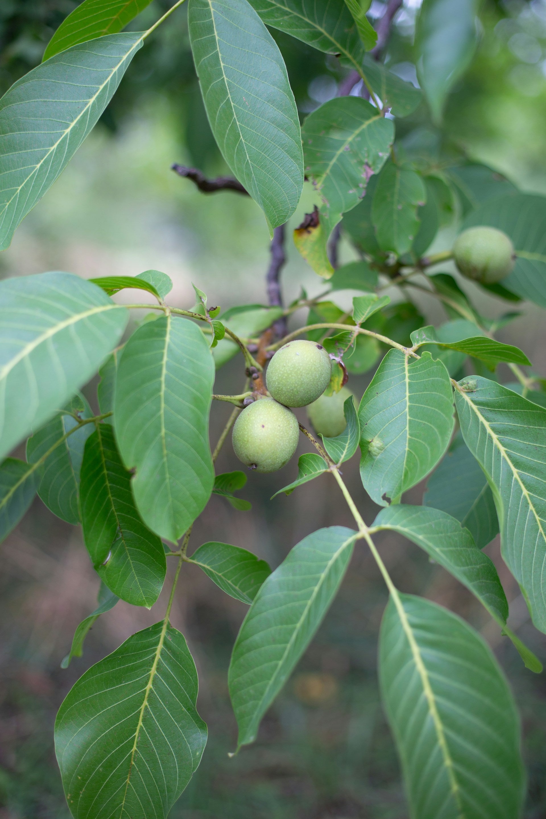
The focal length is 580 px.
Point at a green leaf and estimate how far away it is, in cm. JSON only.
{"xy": [166, 422], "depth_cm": 28.9}
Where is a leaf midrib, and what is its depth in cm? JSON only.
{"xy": [302, 619], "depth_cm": 29.2}
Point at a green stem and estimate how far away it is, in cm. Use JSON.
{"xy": [341, 327], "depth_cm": 39.5}
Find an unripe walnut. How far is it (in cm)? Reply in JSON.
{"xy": [265, 435], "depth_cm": 36.7}
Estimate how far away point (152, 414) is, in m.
0.286
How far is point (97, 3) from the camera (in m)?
0.375
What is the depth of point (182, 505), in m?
0.287
